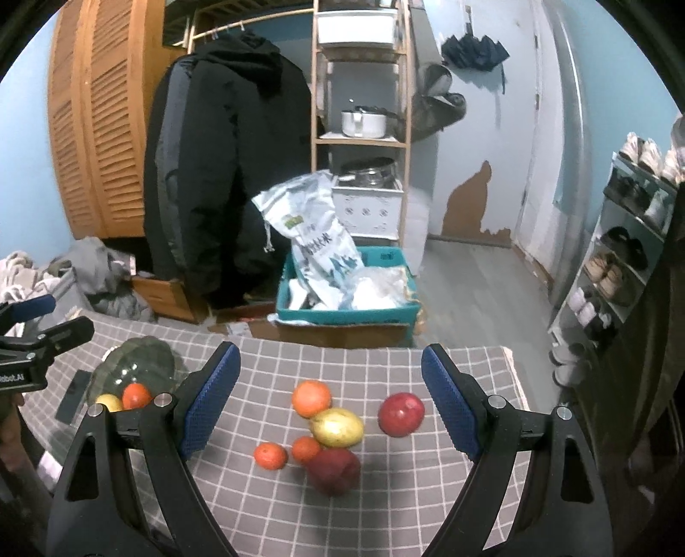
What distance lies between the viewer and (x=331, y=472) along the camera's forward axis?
0.268 metres

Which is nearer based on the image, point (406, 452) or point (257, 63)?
point (406, 452)

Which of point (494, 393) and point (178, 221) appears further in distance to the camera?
point (178, 221)

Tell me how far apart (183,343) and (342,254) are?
479 millimetres

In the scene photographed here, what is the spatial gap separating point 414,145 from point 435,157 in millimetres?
106

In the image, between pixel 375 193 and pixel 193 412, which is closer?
pixel 193 412

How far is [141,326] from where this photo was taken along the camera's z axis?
51.9 cm

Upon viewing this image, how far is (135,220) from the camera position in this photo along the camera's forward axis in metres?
0.772

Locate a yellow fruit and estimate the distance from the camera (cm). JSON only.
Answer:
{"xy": [338, 427], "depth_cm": 32.7}

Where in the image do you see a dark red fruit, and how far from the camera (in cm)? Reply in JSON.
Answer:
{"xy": [335, 470], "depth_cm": 26.9}

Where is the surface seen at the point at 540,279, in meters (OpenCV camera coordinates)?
(1.336, 0.014, 1.301)

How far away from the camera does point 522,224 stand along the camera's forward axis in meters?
1.474

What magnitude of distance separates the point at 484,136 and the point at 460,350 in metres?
1.447

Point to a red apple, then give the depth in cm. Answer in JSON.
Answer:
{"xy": [401, 414], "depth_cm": 33.7}

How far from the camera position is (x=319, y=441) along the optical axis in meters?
0.330

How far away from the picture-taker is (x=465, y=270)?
4.569ft

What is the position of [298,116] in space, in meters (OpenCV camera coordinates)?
(-0.112, -0.542, 0.769)

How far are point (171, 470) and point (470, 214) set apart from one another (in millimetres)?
1868

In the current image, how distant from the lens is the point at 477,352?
454 millimetres

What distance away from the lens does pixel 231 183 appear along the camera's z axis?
2.052 ft
